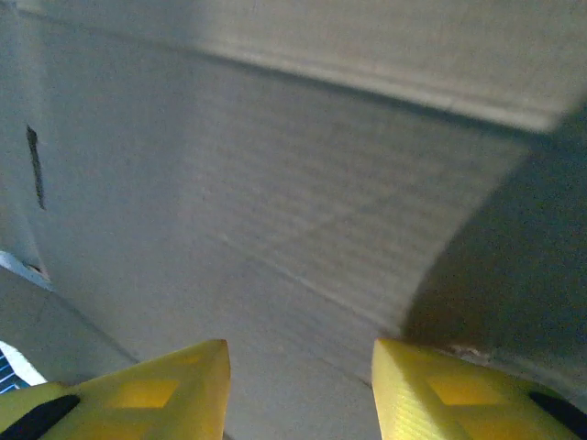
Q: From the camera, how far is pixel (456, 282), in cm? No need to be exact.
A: 9 cm
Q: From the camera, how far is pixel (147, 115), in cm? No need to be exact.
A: 13 cm
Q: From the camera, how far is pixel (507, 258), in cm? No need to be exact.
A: 8 cm
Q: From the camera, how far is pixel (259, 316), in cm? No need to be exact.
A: 14 cm
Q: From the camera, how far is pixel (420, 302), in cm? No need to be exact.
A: 9 cm
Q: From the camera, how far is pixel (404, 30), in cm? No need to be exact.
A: 7 cm
